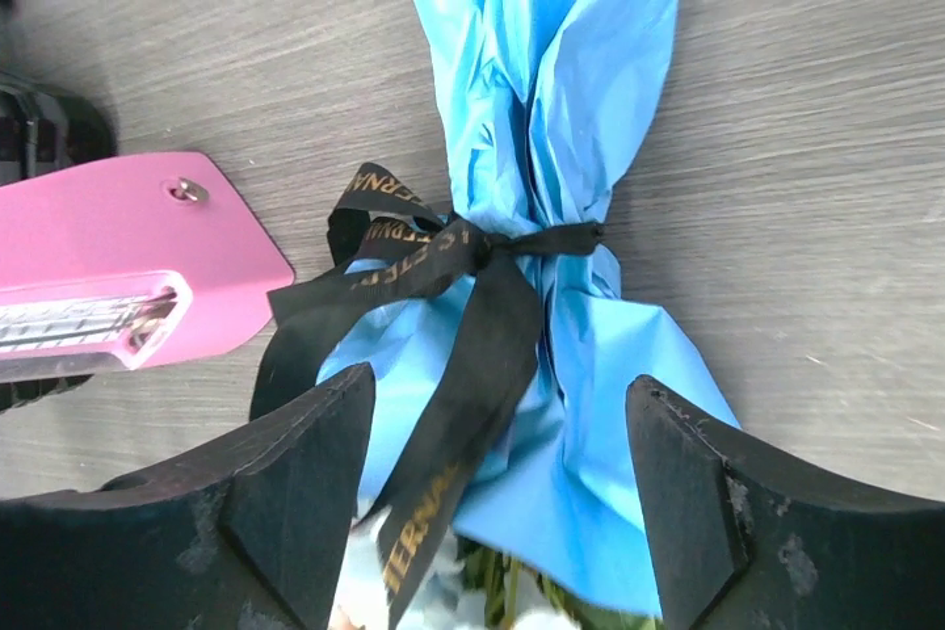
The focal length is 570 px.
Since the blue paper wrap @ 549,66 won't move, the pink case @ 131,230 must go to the right in the image to meet it.
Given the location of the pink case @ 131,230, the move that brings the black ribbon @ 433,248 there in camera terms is 16.6 centimeters left, 2.2 centimeters up and 9.9 centimeters forward.
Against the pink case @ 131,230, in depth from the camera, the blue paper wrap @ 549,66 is closer.
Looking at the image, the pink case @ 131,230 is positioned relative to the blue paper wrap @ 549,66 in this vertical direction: down.
